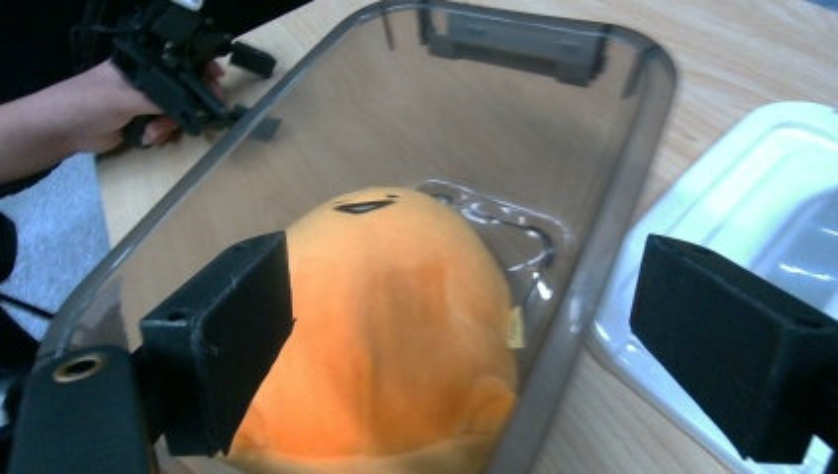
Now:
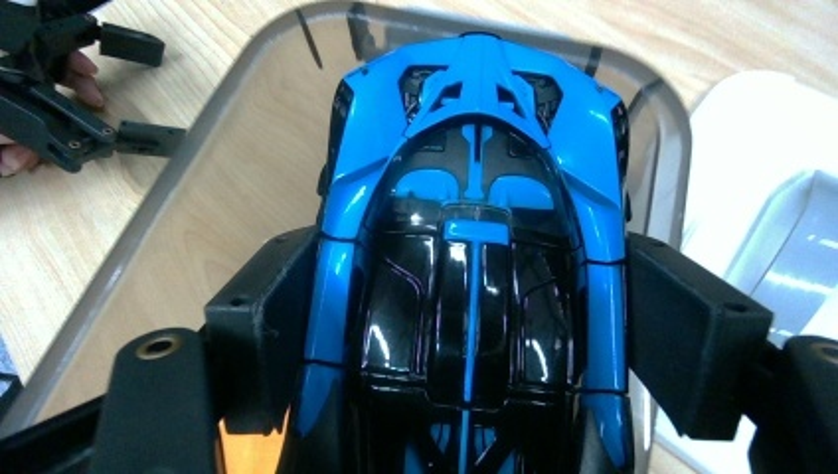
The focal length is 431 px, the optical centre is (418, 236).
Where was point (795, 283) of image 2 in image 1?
[812, 266]
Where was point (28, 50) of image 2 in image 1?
[184, 47]
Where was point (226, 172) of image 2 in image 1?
[305, 156]
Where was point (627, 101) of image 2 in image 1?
[628, 63]
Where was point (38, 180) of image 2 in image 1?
[165, 153]
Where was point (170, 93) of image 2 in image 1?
hidden
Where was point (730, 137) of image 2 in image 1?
[766, 157]
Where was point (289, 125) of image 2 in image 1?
[363, 125]
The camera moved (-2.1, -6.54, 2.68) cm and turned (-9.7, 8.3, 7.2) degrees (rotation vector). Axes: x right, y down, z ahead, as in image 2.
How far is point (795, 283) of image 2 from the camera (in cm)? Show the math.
Same point in image 1: (812, 266)
Lens distortion: small
With the camera's turn undone = (812, 266) rotated by (9.7, -8.3, -7.2) degrees = (710, 152)
Disparity in y = 152 - 283 = -131 px
Pixels from centre = 152 - 236 = -84 px
Depth = (focal length × move down - pixels from centre × move ahead) / disparity = (431 × (-6.54) - (-84) × 2.68) / (-131) = (-2818.74 - (-225.12)) / (-131) = -2593.62 / (-131) = 19.8 cm
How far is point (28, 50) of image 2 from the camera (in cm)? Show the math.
Same point in image 1: (184, 47)
Lens distortion: small
With the camera's turn undone = (184, 47) rotated by (9.7, -8.3, -7.2) degrees = (34, -32)
Disparity in y = -32 - 50 = -82 px
Pixels from centre = -32 - 236 = -268 px
Depth = (focal length × move down - pixels from centre × move ahead) / disparity = (431 × (-6.54) - (-268) × 2.68) / (-82) = (-2818.74 - (-718.24)) / (-82) = -2100.5 / (-82) = 25.6 cm
